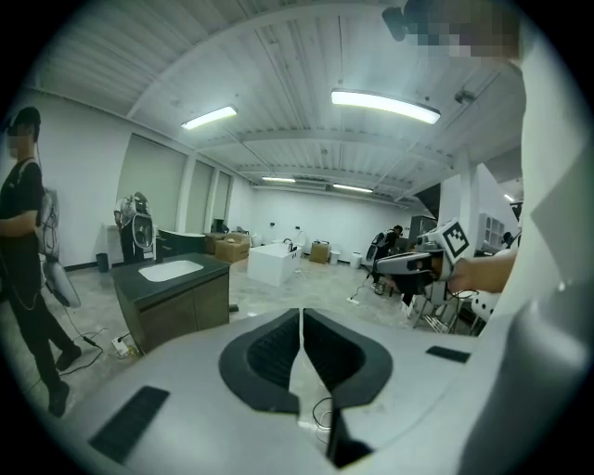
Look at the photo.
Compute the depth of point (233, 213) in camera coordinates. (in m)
5.27 meters.

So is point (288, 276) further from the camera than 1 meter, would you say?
Yes.

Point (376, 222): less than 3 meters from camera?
No.

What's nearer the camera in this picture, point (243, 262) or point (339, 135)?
Point (339, 135).

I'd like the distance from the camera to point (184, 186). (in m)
3.11 meters.

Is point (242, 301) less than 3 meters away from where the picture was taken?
Yes.

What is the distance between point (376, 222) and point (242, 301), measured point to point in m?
5.18 meters.

